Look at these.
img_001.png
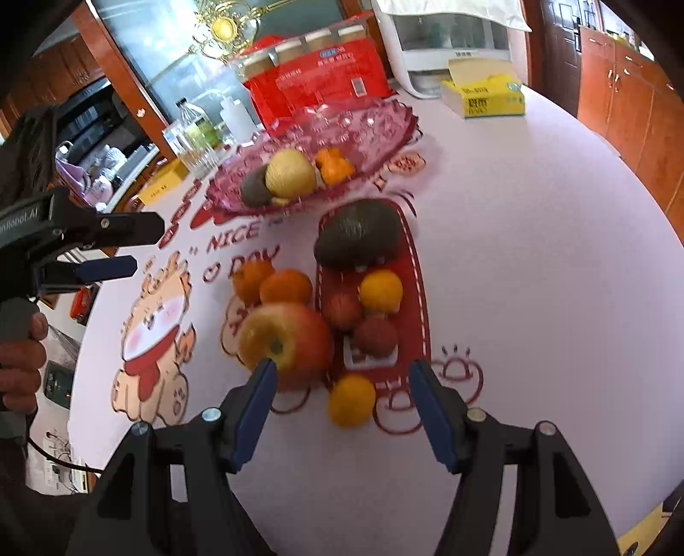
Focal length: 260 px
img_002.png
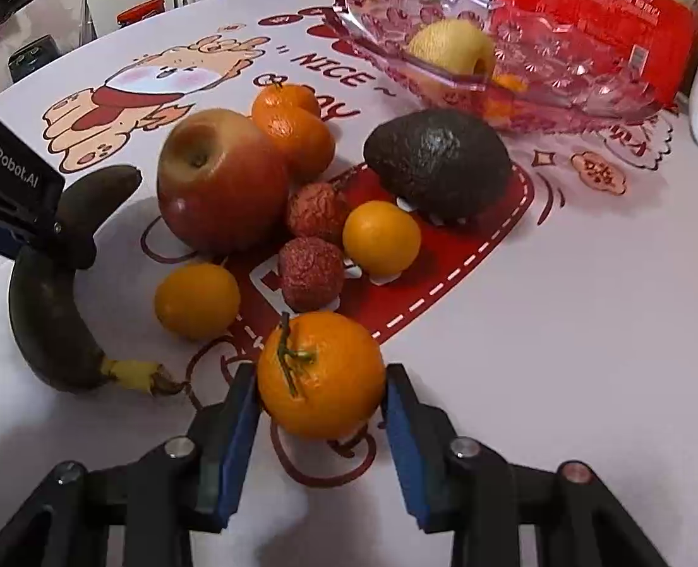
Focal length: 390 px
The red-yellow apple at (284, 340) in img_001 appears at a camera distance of 16.3 cm.
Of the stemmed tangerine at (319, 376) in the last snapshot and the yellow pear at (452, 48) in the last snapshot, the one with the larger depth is the yellow pear.
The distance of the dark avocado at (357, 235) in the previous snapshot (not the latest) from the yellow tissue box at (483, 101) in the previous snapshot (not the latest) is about 36.0 cm.
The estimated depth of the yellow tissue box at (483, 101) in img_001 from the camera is 29.3 cm.
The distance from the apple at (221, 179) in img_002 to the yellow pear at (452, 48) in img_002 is 19.1 cm.
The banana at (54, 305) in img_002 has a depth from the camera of 13.0 cm.
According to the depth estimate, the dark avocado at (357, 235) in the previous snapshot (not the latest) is 20.1 cm from the camera.
